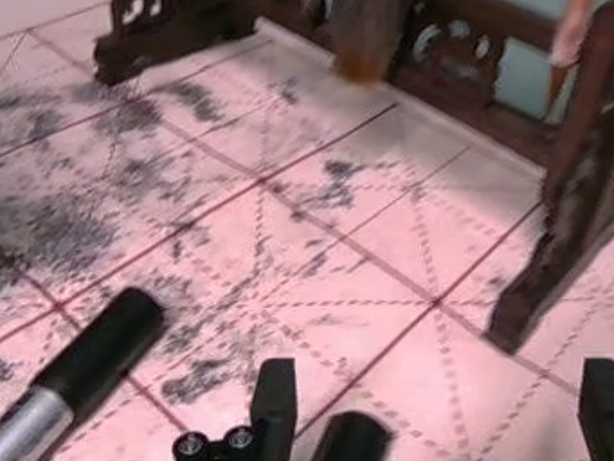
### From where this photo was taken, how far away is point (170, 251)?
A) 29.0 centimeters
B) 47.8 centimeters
A

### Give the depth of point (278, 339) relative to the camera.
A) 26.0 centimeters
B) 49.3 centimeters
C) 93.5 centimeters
A

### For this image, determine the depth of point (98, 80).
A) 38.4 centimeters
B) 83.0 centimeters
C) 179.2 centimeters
A

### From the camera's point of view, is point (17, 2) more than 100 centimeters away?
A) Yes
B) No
B

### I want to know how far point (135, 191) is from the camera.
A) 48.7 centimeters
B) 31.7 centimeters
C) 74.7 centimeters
B

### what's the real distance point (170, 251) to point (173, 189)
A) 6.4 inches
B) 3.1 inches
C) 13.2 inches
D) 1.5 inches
D

